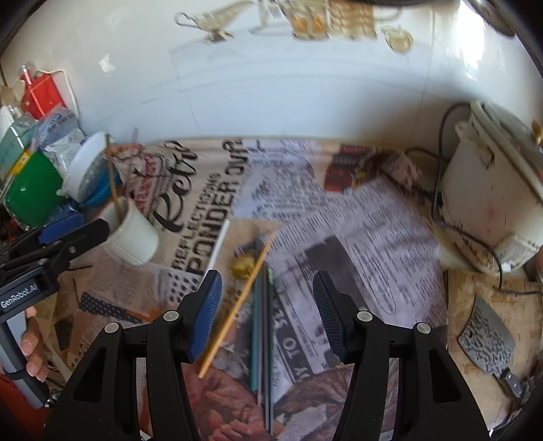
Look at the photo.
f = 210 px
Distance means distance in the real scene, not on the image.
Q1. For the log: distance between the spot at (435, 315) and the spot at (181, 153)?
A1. 57.3 cm

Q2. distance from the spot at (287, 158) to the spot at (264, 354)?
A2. 34.9 cm

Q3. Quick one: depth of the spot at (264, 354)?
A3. 22.4 cm

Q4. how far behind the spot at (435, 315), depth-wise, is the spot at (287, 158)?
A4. 20.8 cm

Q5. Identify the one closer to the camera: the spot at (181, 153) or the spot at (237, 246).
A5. the spot at (237, 246)

